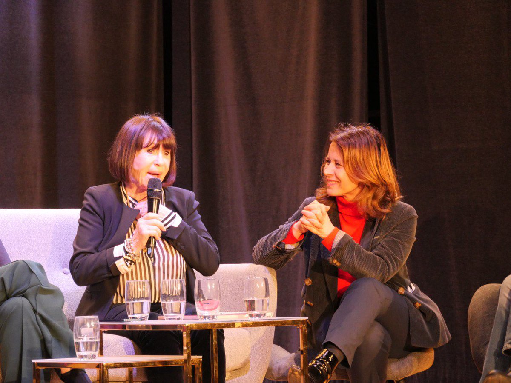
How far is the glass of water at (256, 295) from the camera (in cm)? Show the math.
Edges: (256, 276), (257, 318)
Actual size ≈ 12.3 cm
Size in the image = √((257 - 256)² + (318 - 276)²) = 42 px
Focal length ≈ 2420 px
Distance = focal length × actual size / size in the image = 2420 × 12.3 / 42 = 708.7 cm
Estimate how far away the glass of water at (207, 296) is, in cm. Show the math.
Edges: (207, 277), (207, 319)
Actual size ≈ 12.4 cm
Size in the image = 319 - 277 = 42 px
Distance = focal length × actual size / size in the image = 2420 × 12.4 / 42 = 714.5 cm
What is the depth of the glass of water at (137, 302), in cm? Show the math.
Edges: (137, 280), (137, 320)
Actual size ≈ 12.2 cm
Size in the image = 320 - 280 = 40 px
Distance = focal length × actual size / size in the image = 2420 × 12.2 / 40 = 738.1 cm
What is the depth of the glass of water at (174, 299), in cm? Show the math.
Edges: (172, 279), (173, 319)
Actual size ≈ 12.1 cm
Size in the image = √((173 - 172)² + (319 - 279)²) = 40 px
Distance = focal length × actual size / size in the image = 2420 × 12.1 / 40 = 732.0 cm
